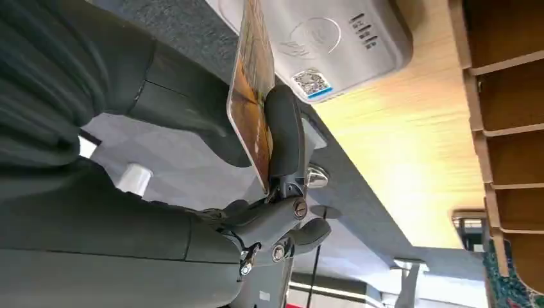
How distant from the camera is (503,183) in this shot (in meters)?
0.116

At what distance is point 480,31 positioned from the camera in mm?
104

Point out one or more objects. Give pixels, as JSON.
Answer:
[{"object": "table", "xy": [410, 160]}, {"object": "card", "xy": [249, 90]}, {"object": "white sensor", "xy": [334, 38]}]

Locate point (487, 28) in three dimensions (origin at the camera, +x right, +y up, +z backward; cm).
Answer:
(8.1, 4.8, -10.3)

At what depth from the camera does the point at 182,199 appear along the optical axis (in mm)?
3197

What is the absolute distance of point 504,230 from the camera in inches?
5.02

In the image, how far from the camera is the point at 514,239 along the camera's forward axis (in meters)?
0.145

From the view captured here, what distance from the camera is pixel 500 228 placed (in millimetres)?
129

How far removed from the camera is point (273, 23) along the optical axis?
0.552ft

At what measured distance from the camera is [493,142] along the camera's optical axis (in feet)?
0.421
